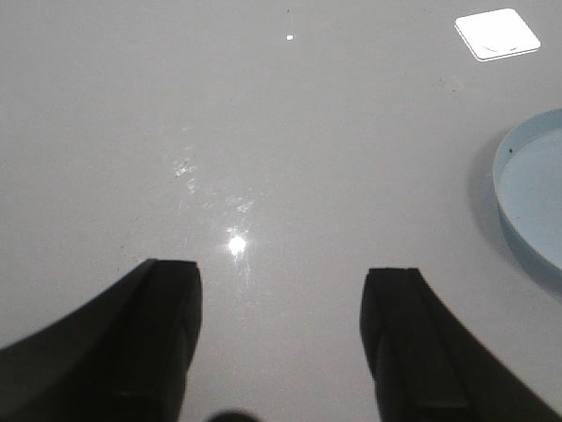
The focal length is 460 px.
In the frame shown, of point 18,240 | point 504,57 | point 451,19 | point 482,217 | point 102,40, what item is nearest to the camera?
point 482,217

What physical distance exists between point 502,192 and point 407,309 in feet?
1.098

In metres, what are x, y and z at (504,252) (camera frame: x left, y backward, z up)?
(-0.174, -0.362, -0.032)

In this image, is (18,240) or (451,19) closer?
(18,240)

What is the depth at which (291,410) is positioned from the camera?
12.44 inches

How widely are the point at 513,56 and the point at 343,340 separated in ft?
1.161

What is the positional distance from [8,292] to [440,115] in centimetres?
41.1

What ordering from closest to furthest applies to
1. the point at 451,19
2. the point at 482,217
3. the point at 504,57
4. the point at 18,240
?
the point at 482,217
the point at 18,240
the point at 504,57
the point at 451,19

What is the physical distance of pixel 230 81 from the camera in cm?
50.0

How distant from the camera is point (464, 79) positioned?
0.468 metres

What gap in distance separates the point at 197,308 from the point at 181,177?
33.2 centimetres

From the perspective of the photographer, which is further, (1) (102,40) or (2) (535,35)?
(1) (102,40)

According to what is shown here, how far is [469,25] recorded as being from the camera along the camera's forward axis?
513mm

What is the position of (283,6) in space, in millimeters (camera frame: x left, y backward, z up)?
(-4, -567, 254)

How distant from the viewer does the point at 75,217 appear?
0.419 m

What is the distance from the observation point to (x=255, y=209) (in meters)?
0.406

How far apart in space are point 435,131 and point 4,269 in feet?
1.310

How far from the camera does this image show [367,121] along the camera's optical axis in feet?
1.476

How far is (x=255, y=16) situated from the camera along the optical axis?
0.560m

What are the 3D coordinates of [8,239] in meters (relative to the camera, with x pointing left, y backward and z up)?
(0.238, -0.413, -0.024)

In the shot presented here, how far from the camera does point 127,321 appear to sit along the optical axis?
91 mm

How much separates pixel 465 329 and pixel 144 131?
0.430 m

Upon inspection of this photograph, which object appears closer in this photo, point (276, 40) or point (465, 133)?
point (465, 133)
